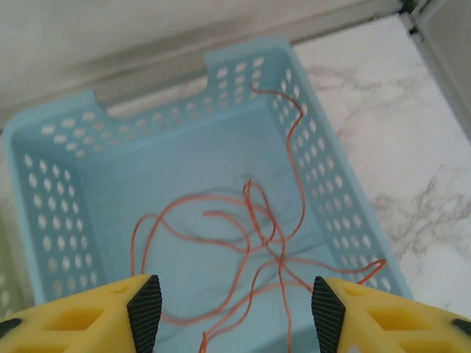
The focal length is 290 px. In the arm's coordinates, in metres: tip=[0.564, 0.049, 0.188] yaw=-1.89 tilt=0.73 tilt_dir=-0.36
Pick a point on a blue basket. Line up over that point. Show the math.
Blue basket: at (89, 170)
Where the gripper would land: (231, 270)
Offset right in the image ≈ -0.130 m
Offset up in the image ≈ 0.087 m
Image right, in the arm's axes = (cos(yaw), sin(yaw)) = (cos(-1.89), sin(-1.89)) = (-0.314, -0.949)
Image up, in the arm's axes = (-sin(yaw), cos(yaw)) = (0.949, -0.314)
Move = offset right · image right + offset up · image up = -0.130 · (-0.314, -0.949) + 0.087 · (0.949, -0.314) = (0.123, 0.096) m
Target = tip + move = (0.564, 0.049) + (0.123, 0.096) = (0.687, 0.145) m
Distance to move = √(0.123² + 0.096²) = 0.156 m
Lined up to begin with (within 0.02 m)? 0.156 ≥ 0.02, so no
